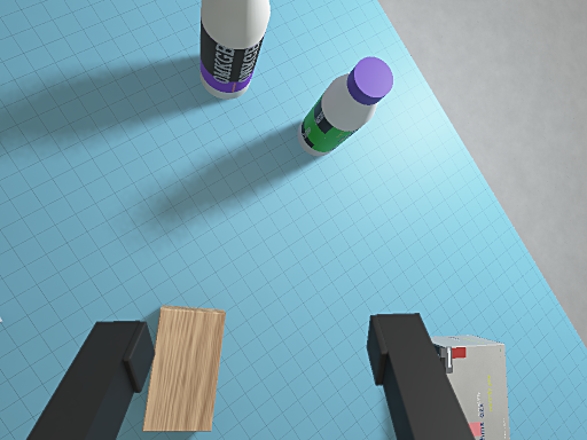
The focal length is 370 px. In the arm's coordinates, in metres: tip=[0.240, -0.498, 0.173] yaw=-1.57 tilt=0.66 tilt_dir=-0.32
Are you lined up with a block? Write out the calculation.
Block: at (185, 369)
Spot straight below the gripper: (218, 287)
Error right in the picture ≈ -0.028 m
Error up in the picture ≈ -0.062 m
Picture right, in the arm's axes = (cos(yaw), sin(yaw)) = (cos(-1.57), sin(-1.57)) = (0.001, -1.000)
Picture up, in the arm's axes = (-sin(yaw), cos(yaw)) = (1.000, 0.001)
Move = error right × picture right + error up × picture up = -0.028 × (0.001, -1.000) + (-0.062) × (1.000, 0.001) = (-0.062, 0.028) m
Goal = tip + move = (0.240, -0.498) + (-0.062, 0.028) = (0.178, -0.470) m
Distance to move = √((-0.062)² + 0.028²) = 0.068 m
Lined up (within 0.02 m)? 0.068 ≥ 0.02, so no
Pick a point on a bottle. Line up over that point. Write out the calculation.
Bottle: at (345, 107)
Spot straight below the gripper: (218, 287)
Error right in the picture ≈ 0.089 m
Error up in the picture ≈ 0.137 m
Picture right, in the arm's axes = (cos(yaw), sin(yaw)) = (cos(-1.57), sin(-1.57)) = (0.001, -1.000)
Picture up, in the arm's axes = (-sin(yaw), cos(yaw)) = (1.000, 0.001)
Move = error right × picture right + error up × picture up = 0.089 × (0.001, -1.000) + 0.137 × (1.000, 0.001) = (0.137, -0.089) m
Goal = tip + move = (0.240, -0.498) + (0.137, -0.089) = (0.377, -0.587) m
Distance to move = √(0.137² + (-0.089)²) = 0.163 m
Lined up already (within 0.02 m)? 0.163 ≥ 0.02, so no
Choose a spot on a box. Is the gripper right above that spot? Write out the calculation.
Box: at (477, 382)
Spot straight below the gripper: (218, 287)
Error right in the picture ≈ 0.232 m
Error up in the picture ≈ -0.093 m
Picture right, in the arm's axes = (cos(yaw), sin(yaw)) = (cos(-1.57), sin(-1.57)) = (0.001, -1.000)
Picture up, in the arm's axes = (-sin(yaw), cos(yaw)) = (1.000, 0.001)
Move = error right × picture right + error up × picture up = 0.232 × (0.001, -1.000) + (-0.093) × (1.000, 0.001) = (-0.093, -0.232) m
Goal = tip + move = (0.240, -0.498) + (-0.093, -0.232) = (0.147, -0.730) m
Distance to move = √((-0.093)² + (-0.232)²) = 0.250 m
Lined up (within 0.02 m)? 0.250 ≥ 0.02, so no
